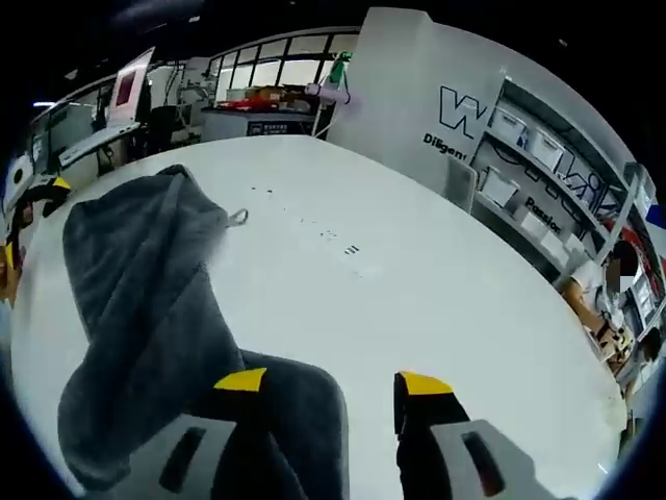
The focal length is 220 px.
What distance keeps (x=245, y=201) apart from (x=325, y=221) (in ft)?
0.47

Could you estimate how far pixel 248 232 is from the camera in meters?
0.28

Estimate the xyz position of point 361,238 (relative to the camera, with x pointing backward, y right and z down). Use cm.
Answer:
(-33.6, 4.3, -4.9)

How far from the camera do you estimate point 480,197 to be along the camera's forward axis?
1420 millimetres

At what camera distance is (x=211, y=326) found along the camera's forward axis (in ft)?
0.47

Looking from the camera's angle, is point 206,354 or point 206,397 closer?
point 206,397

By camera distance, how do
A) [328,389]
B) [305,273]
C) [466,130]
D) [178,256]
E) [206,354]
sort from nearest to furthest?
[206,354]
[328,389]
[178,256]
[305,273]
[466,130]

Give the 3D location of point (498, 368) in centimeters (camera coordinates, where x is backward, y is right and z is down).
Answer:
(-20.5, 21.6, 12.9)

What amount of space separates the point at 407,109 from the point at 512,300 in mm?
2366

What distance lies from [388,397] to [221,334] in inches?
5.81

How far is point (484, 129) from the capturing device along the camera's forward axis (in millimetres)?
1092

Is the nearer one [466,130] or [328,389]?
[328,389]

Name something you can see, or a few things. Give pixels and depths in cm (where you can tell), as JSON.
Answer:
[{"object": "towel", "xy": [135, 271]}, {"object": "table", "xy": [437, 271], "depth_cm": 32.4}]

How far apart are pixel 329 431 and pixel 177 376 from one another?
0.383 ft

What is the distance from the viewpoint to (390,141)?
2097 millimetres

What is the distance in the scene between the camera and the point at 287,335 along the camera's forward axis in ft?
0.61

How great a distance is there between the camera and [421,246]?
1.213 ft

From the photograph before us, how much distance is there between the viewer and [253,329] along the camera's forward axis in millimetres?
182
